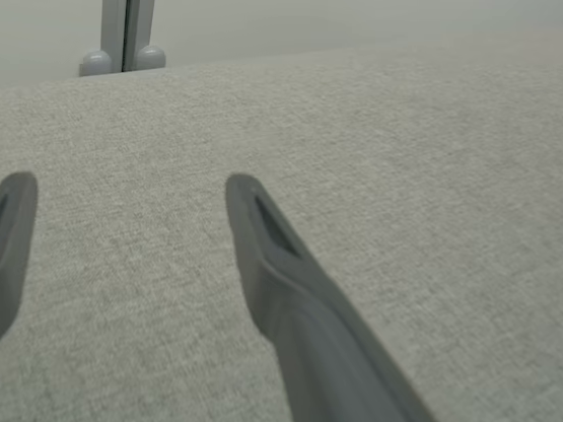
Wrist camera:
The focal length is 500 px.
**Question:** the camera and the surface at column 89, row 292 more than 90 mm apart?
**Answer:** Yes.

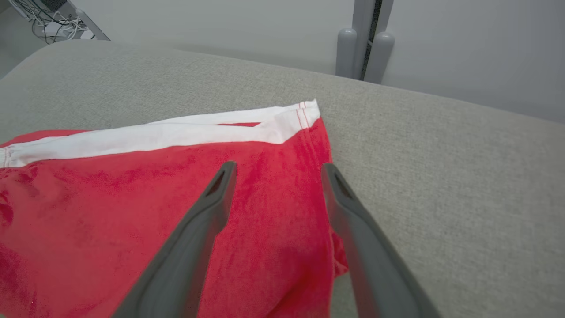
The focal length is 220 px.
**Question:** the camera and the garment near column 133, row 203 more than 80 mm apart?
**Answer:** Yes.

